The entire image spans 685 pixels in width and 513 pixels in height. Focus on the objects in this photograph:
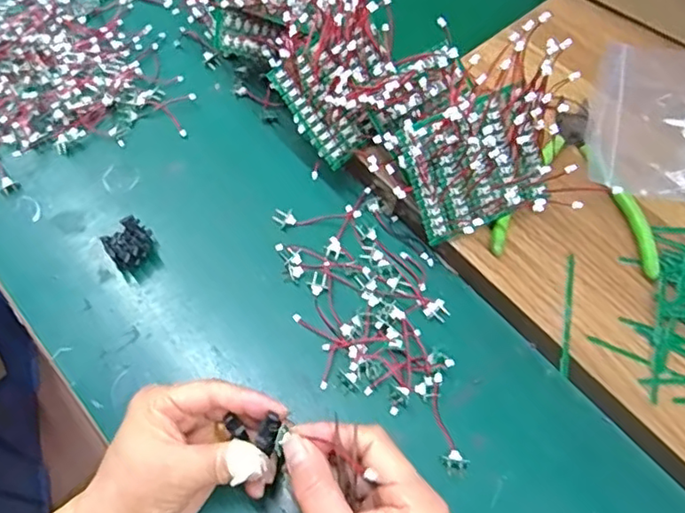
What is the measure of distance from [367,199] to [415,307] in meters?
0.094

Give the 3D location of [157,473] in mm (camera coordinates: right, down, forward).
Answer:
(-96, 113, 301)

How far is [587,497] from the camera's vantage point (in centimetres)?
37.2

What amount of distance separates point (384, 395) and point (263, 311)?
10.0 centimetres

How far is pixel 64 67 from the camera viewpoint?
49.9 centimetres

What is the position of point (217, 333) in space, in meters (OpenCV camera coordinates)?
(-0.087, 0.054, 0.406)

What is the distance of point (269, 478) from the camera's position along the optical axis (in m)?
0.312

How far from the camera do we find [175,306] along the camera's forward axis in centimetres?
41.5

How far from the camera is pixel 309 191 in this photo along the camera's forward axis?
0.457 m

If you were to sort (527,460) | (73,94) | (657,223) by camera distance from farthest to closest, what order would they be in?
(73,94)
(657,223)
(527,460)

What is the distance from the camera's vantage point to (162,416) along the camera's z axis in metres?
0.317

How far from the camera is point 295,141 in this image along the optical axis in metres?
0.484

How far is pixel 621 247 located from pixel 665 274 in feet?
0.102

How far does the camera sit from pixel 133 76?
0.503 meters

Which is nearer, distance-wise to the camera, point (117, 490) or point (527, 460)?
point (117, 490)

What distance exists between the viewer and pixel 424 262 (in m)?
0.436

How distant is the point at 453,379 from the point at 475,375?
1.5cm

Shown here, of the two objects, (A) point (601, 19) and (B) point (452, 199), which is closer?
(B) point (452, 199)

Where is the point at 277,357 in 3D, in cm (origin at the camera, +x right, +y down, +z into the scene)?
(-4.5, 6.9, 40.1)

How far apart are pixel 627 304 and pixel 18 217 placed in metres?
0.442

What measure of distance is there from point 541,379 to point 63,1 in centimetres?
52.1

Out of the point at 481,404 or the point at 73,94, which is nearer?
the point at 481,404

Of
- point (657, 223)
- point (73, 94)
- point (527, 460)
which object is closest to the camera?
point (527, 460)
